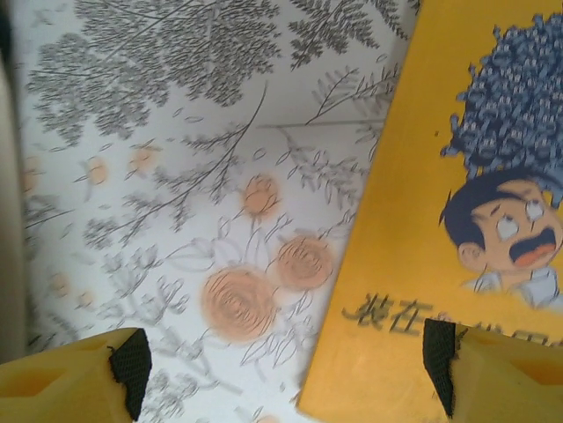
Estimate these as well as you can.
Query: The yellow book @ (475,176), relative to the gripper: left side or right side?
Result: Going by the photo, right.
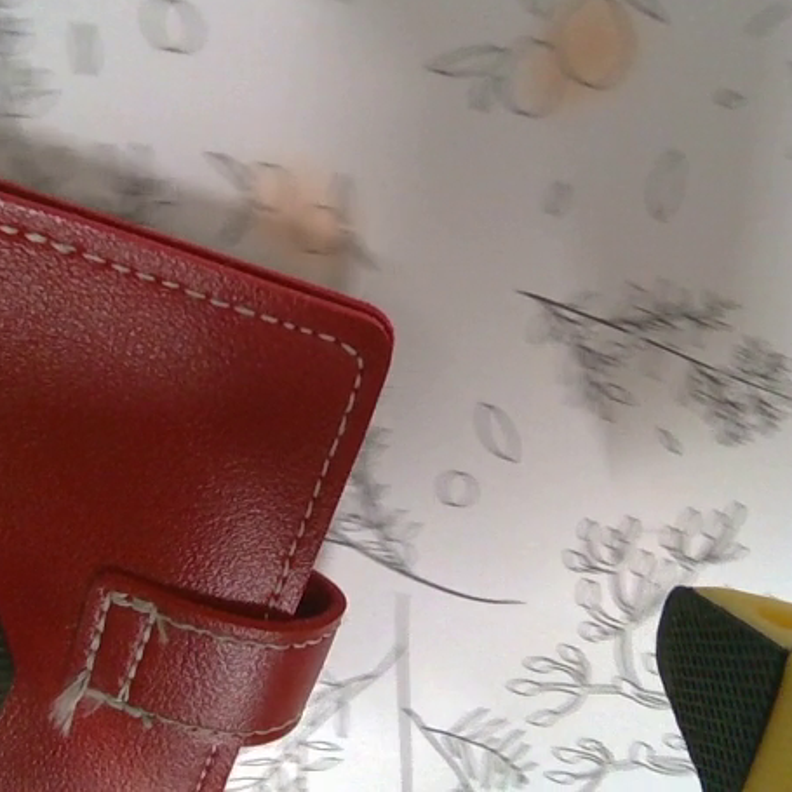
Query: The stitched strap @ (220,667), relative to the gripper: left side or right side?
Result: Going by the photo, left.
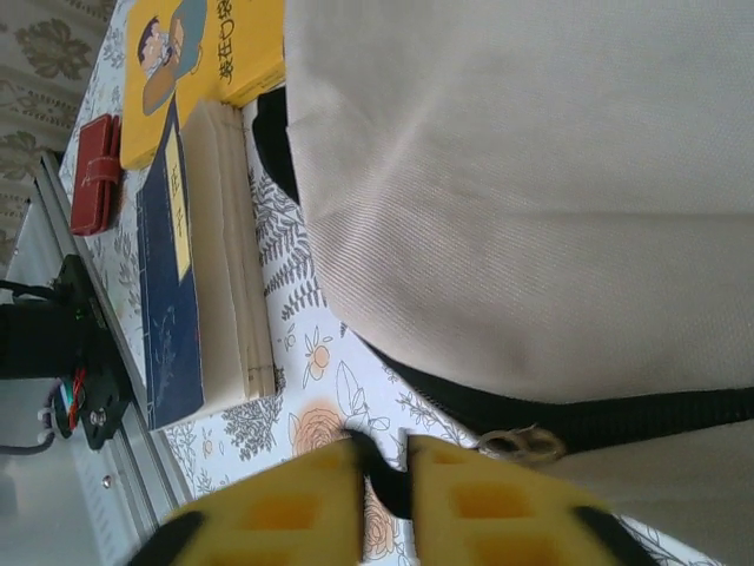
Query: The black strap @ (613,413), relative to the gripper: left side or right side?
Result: Going by the photo, right.
